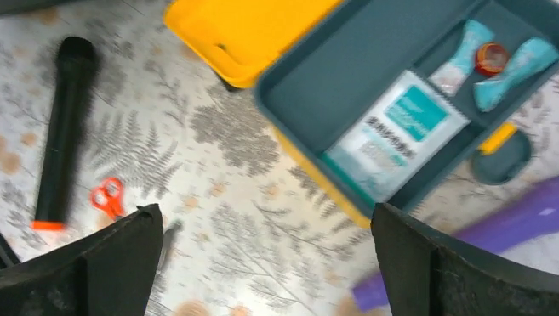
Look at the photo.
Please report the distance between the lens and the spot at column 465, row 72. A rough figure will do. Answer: The camera is 11 inches from the spot at column 465, row 72.
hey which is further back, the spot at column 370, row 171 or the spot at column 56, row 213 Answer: The spot at column 56, row 213 is deeper.
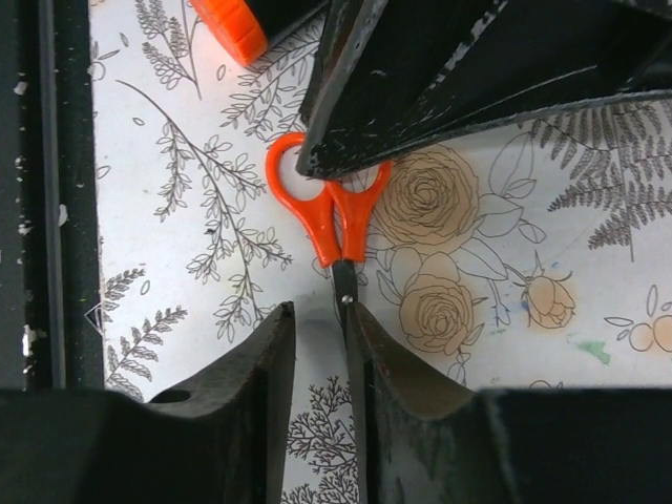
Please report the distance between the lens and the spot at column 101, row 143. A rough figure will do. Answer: The camera is 6 inches from the spot at column 101, row 143.
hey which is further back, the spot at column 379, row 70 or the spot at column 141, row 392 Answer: The spot at column 141, row 392 is deeper.
